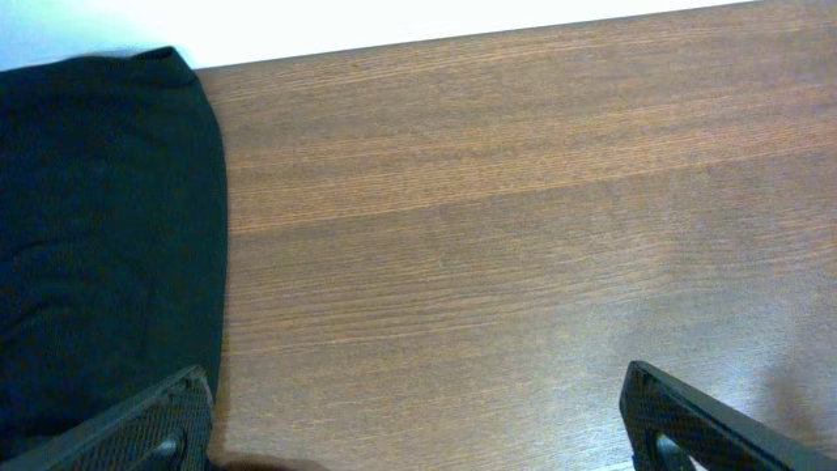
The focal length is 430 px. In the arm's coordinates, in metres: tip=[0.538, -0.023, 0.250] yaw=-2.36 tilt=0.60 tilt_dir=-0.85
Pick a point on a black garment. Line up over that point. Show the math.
Black garment: at (114, 177)
Going straight down, the gripper lands at: (406, 321)
Gap right in the image ≈ -0.242 m
Gap up in the image ≈ 0.114 m
Image right, in the arm's axes = (cos(yaw), sin(yaw)) = (cos(-2.36), sin(-2.36)) = (-0.710, -0.704)
Image up, in the arm's axes = (-sin(yaw), cos(yaw)) = (0.704, -0.710)
Move = gap right * image right + gap up * image up = -0.242 * (-0.710, -0.704) + 0.114 * (0.704, -0.710) = (0.252, 0.089) m
New position = tip + move = (0.538, -0.023) + (0.252, 0.089) = (0.790, 0.066) m
Length of the move = sqrt(0.252^2 + 0.089^2) = 0.267 m
Lined up before the move (within 0.02 m)? 0.267 >= 0.02, so no
